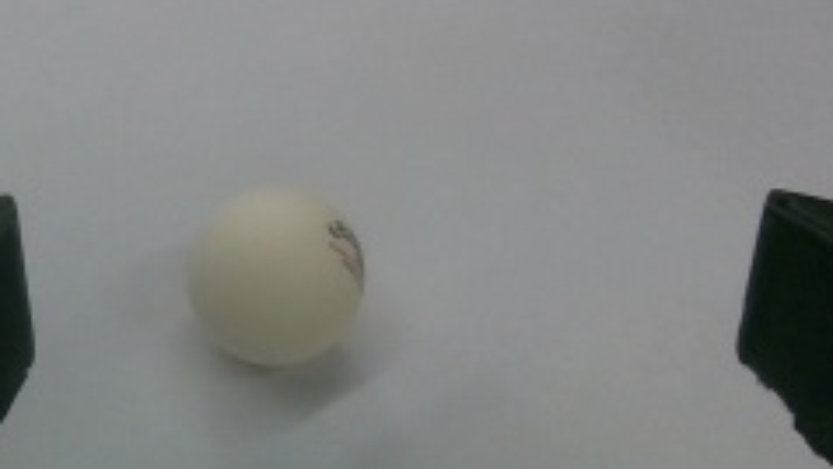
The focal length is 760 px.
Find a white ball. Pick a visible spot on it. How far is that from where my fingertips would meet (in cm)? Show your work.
Where the fingertips would meet: at (373, 226), depth: about 11.4 cm
White ball: at (278, 257), depth: about 15.6 cm
Forward = object depth - fingertip depth = 15.6 - 11.4 = 4.2 cm
Right of the fingertips: about -1.6 cm
Down from the fingertips: about 0.9 cm
Straight-line distance = sqrt(forward^2 + right^2 + down^2) = sqrt(4.2^2 + (-1.6)^2 + 0.9^2) = 4.6 cm
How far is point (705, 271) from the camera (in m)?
0.22
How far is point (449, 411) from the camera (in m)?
0.17
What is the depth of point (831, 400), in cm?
7.0
